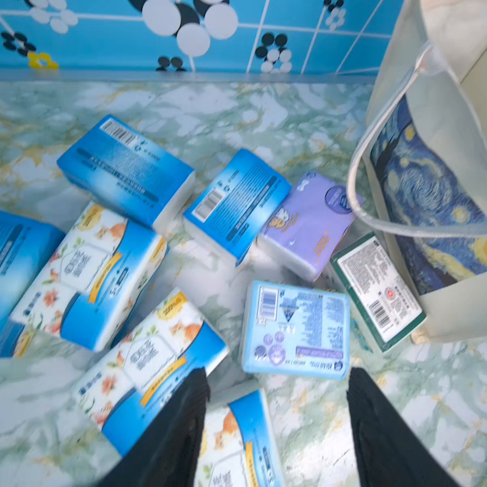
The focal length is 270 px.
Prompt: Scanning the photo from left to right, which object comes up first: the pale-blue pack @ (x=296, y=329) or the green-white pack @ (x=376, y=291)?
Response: the pale-blue pack

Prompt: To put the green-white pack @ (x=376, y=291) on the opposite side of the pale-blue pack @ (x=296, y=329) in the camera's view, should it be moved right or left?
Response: left

